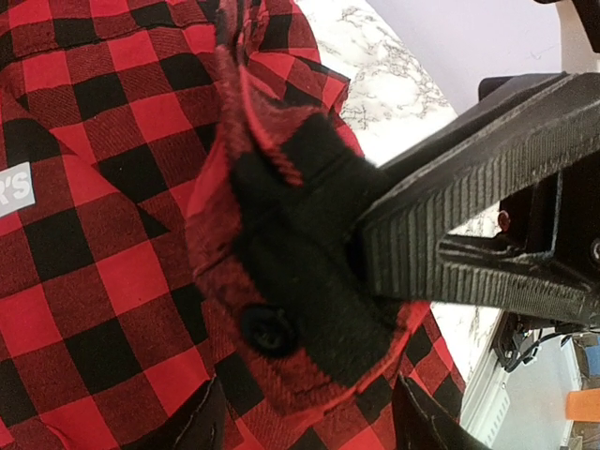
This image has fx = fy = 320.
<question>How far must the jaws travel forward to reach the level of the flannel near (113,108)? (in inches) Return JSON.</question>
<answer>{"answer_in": 6.2}</answer>
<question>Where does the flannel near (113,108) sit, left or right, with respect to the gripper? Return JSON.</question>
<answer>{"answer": "left"}</answer>
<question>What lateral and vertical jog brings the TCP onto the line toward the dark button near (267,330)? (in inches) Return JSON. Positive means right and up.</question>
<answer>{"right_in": -0.3, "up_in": 1.8}</answer>
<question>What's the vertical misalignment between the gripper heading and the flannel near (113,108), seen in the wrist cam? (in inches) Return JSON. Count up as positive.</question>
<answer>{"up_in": 3.5}</answer>
